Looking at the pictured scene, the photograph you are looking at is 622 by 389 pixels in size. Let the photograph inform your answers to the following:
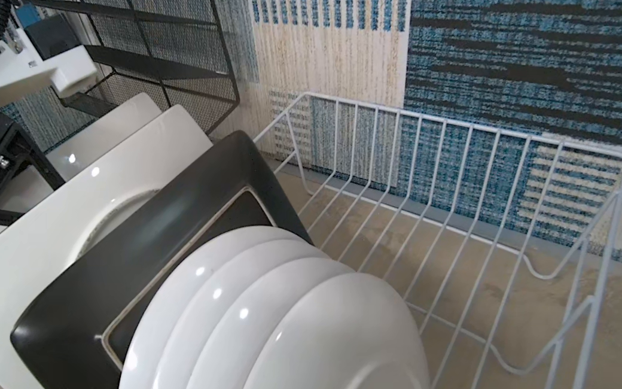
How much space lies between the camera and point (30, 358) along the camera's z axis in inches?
7.58

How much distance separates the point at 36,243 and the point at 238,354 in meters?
0.144

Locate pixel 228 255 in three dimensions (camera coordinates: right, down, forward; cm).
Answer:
(-5.3, 3.6, 25.1)

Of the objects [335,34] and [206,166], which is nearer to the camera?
[206,166]

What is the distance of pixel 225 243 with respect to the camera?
0.257m

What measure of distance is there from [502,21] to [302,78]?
0.778 feet

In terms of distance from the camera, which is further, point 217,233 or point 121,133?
point 121,133

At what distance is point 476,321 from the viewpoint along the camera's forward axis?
1.348 ft

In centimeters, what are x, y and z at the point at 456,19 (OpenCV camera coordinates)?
(13.8, -16.0, 42.4)

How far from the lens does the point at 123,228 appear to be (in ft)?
0.761

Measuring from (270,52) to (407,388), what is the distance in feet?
1.425

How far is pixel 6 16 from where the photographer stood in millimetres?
243

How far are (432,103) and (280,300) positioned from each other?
0.337 meters

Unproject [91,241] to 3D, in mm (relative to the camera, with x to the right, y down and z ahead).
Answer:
(-146, 29, 248)

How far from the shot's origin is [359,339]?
0.752 ft

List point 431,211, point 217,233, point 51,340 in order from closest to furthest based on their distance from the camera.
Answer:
point 51,340 → point 217,233 → point 431,211

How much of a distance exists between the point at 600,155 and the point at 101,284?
454 mm

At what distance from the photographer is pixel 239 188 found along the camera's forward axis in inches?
11.13

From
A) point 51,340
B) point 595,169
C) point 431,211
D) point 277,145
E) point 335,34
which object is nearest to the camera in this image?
point 51,340

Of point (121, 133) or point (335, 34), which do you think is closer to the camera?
point (121, 133)

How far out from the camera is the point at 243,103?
0.634 m

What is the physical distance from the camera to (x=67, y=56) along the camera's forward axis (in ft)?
0.880

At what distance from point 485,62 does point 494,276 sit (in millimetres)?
203
